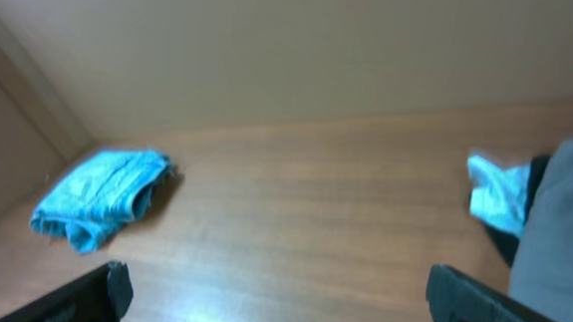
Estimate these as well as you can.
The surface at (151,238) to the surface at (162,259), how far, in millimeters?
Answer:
Approximately 64 mm.
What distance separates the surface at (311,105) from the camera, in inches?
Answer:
Approximately 27 in.
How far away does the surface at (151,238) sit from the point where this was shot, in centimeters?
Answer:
Approximately 56 cm.
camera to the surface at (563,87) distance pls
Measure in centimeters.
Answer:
Approximately 51 cm.
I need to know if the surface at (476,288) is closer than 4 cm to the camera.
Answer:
Nope.
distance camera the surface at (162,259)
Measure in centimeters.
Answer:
Approximately 51 cm.
